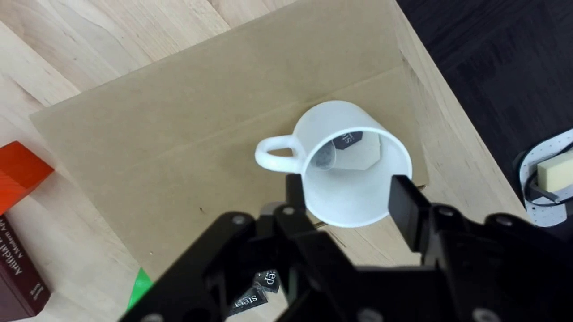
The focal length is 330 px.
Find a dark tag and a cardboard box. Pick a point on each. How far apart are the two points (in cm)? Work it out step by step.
Dark tag: pixel (351, 140), depth ≈ 28.8 cm
Cardboard box: pixel (154, 137), depth ≈ 29.7 cm
Difference in the image plane ≈ 17.6 cm
Depth difference = 29.7 - 28.8 = 0.9 cm
Straight-line distance = √(difference in the image plane² + depth difference²) = √(17.6² + 0.9²) = 17.6 cm
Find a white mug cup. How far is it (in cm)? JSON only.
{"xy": [347, 193], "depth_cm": 26.5}
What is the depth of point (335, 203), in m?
0.254
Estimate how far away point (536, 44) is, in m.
1.285
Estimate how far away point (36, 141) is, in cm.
37.7
